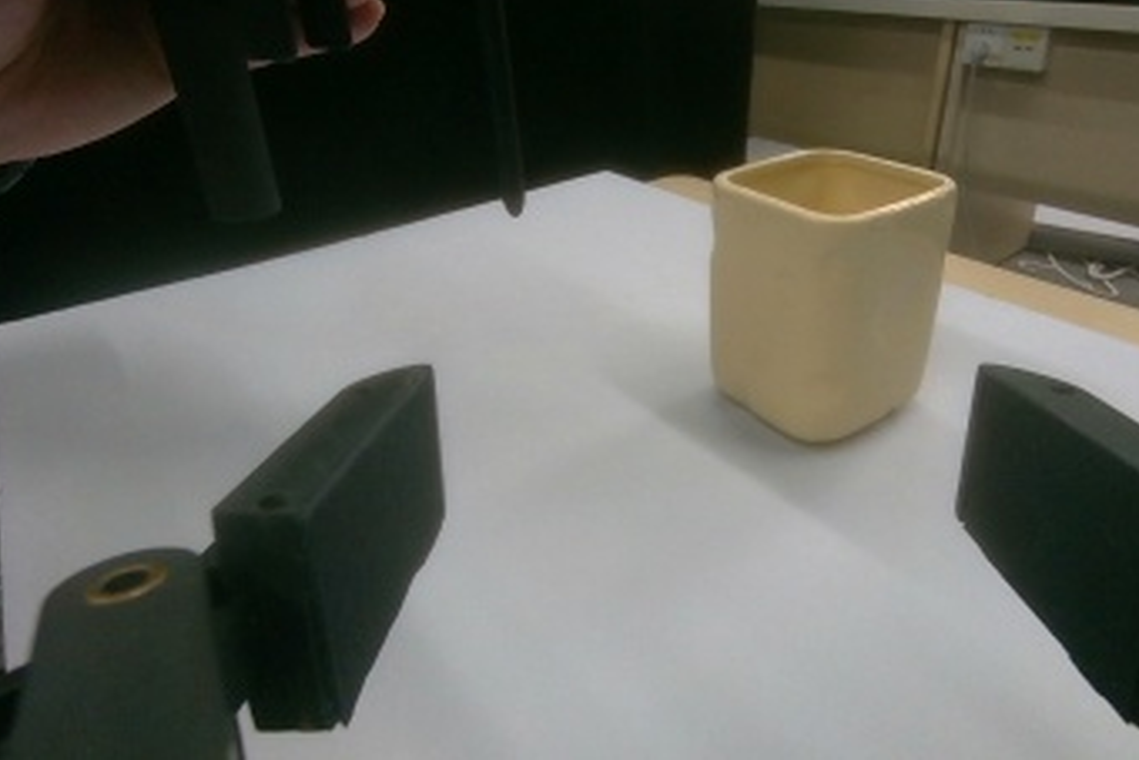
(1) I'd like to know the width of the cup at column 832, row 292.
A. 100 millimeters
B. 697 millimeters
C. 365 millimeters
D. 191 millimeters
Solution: A
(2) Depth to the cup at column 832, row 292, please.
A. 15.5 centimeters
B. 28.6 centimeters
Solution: B
